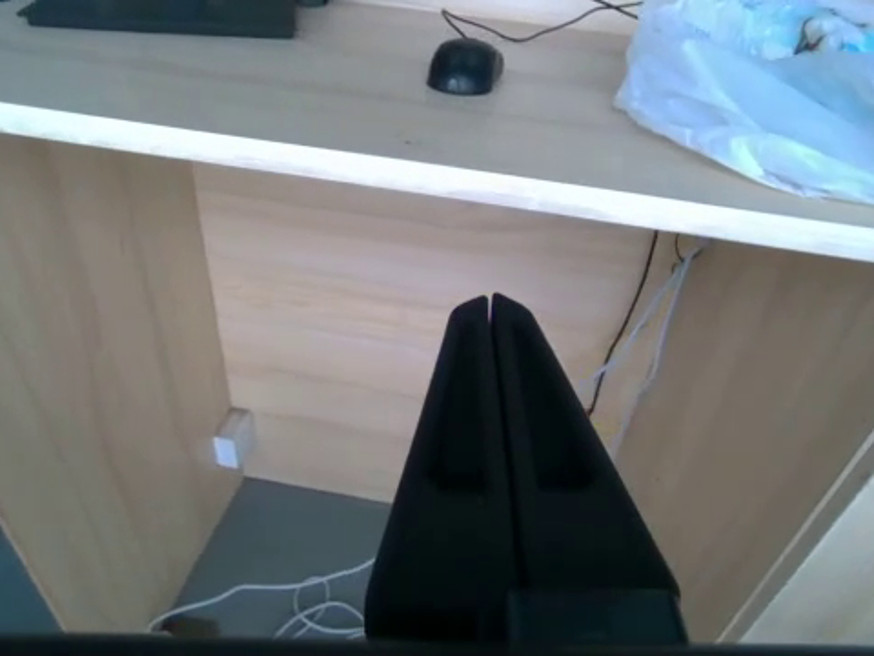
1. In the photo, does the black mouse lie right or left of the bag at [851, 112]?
left
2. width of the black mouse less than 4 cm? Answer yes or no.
no
